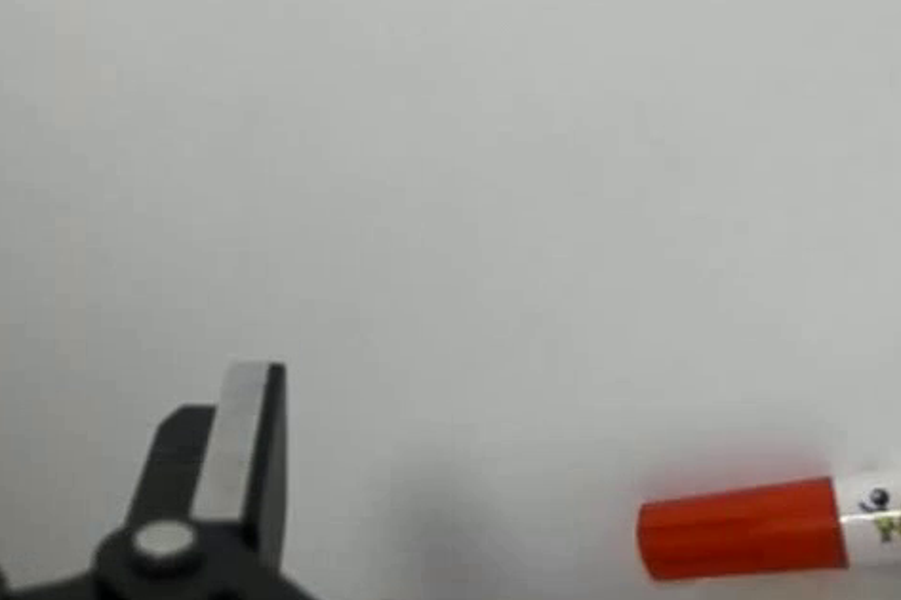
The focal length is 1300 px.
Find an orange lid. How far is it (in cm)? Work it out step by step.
Location: (753, 528)
Edge pixels: (641, 549), (839, 520)
Size in the image = sqrt((839 - 641)^2 + (549 - 520)^2) = 200 px
True size: about 3.7 cm
Depth = focal length * true size / size in the image = 1300 * 3.7 / 200 = 24.1 cm
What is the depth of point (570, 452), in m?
0.26
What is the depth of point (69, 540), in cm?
30.1
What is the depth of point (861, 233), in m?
0.22
